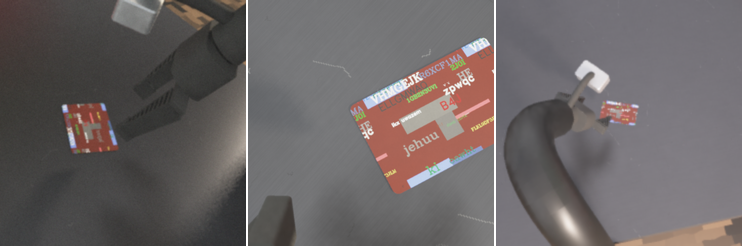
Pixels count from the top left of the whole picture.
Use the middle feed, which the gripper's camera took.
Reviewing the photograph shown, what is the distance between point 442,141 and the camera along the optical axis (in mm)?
170

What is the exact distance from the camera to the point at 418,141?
171mm

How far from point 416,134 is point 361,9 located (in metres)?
0.081

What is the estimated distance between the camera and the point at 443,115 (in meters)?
0.173

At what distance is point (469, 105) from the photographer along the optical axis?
0.569 ft

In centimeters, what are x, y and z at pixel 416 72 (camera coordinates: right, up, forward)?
(2.5, 2.8, 17.8)

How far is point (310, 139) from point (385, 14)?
0.085m

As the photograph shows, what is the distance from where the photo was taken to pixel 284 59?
183 mm

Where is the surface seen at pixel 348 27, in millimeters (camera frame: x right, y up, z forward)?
(-13, 56, 186)

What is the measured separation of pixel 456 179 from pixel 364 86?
0.230 ft

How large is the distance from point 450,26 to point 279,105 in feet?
0.352

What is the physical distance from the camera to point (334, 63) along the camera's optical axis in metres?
0.182

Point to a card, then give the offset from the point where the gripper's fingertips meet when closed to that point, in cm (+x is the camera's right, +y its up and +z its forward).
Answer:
(442,115), offset (3.0, 3.6, 6.7)

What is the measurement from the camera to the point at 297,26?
0.614 feet

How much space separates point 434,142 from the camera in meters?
0.170
